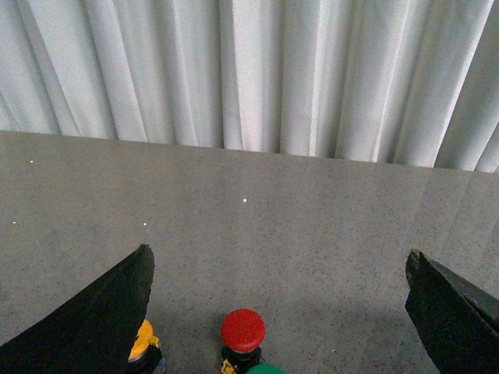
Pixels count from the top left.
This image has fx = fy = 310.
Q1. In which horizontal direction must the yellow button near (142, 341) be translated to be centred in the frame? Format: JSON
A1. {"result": "right"}

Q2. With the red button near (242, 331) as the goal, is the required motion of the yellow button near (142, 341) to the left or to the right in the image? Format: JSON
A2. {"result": "right"}

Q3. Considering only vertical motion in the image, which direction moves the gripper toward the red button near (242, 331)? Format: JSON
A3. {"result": "down"}

